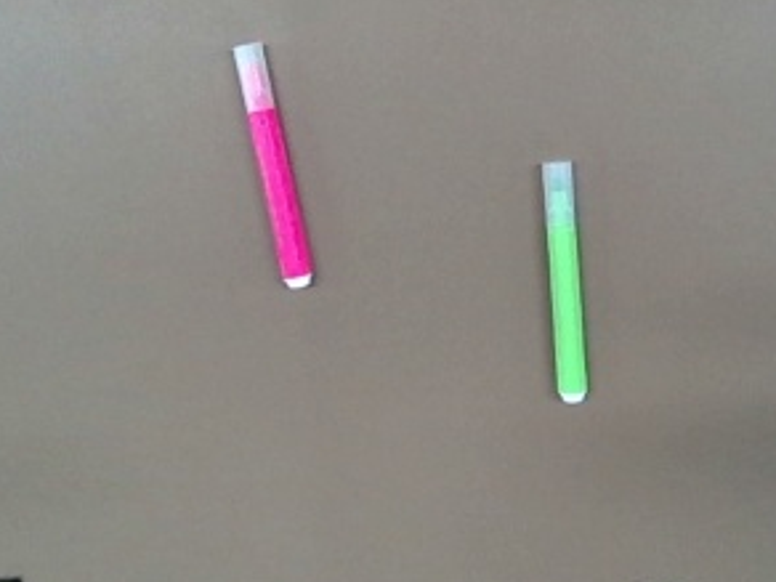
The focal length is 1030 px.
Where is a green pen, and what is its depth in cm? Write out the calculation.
Position in the image: (556, 174)
Edge pixels: (557, 163), (573, 402)
Apparent size = sqrt((573 - 557)**2 + (402 - 163)**2) = 240 px
Actual size ~ 13.2 cm
Depth = focal length * actual size / apparent size = 1030 * 13.2 / 240 = 56.6 cm
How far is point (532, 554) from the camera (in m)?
0.59
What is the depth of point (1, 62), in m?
0.56
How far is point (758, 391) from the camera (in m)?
0.57
